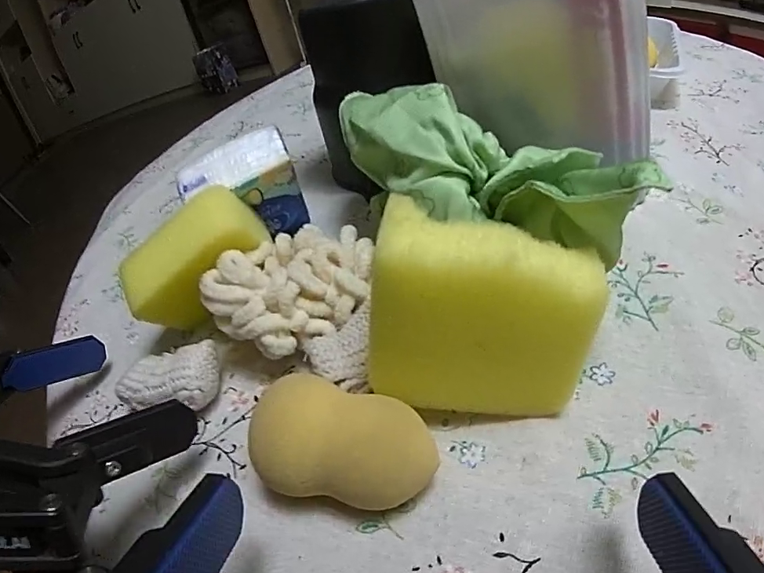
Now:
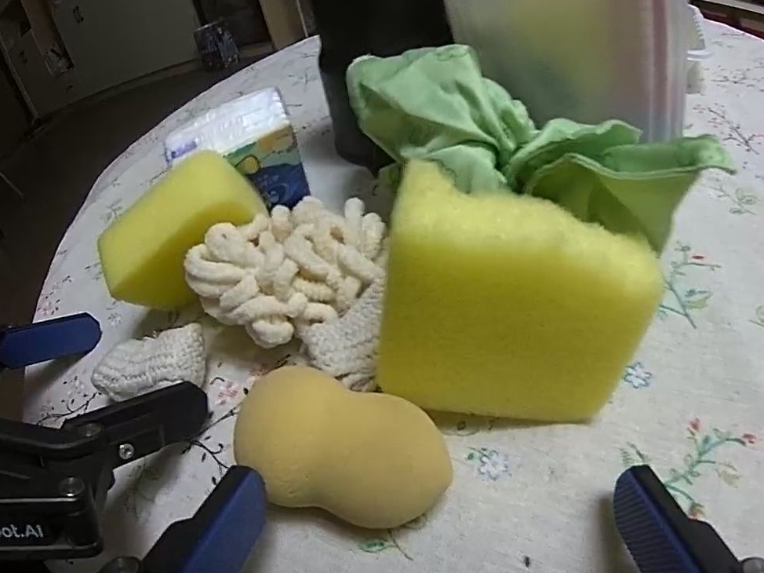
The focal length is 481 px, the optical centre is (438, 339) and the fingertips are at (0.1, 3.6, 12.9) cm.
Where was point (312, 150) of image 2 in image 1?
[311, 178]
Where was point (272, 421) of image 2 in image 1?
[281, 423]
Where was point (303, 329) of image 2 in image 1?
[306, 342]
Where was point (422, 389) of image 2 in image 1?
[409, 391]
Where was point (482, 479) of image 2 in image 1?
[462, 468]
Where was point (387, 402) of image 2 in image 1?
[382, 402]
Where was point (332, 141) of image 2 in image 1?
[329, 170]
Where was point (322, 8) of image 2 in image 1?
[315, 47]
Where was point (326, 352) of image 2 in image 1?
[326, 361]
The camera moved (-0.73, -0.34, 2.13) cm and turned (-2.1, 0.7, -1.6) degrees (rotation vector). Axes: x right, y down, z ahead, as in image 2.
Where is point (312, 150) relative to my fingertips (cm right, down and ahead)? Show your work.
In image 1: (311, 178)
Lens distortion: too large to triangulate
Depth ≈ 27.1 cm
Right of the camera ≈ -7.7 cm
Down from the camera ≈ -11.6 cm
Offset = (right, down, depth) − fingertips = (-7.7, -11.6, 27.1) − (0.1, 3.6, 12.9) = (-7.8, -15.2, 14.2) cm
Between the fingers? no
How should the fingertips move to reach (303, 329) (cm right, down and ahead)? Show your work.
In image 1: (306, 342)
Lens distortion: small
Corrected for the turn = (306, 342) rotated by (2.1, -0.7, 1.6) degrees = (300, 321)
Parallax in y = 321 − 329 = -8 px, too small to triangulate
Depth ≈ 15.3 cm
Right of the camera = (x − centre x) × depth / focal length = (303 − 438) × 15.3 / 481 = -4.3 cm
Down from the camera = (y − centre y) × depth / focal length = (329 − 339) × 15.3 / 481 = -0.3 cm
Offset = (right, down, depth) − fingertips = (-4.3, -0.3, 15.3) − (0.1, 3.6, 12.9) = (-4.4, -3.9, 2.4) cm
Between the fingers? no
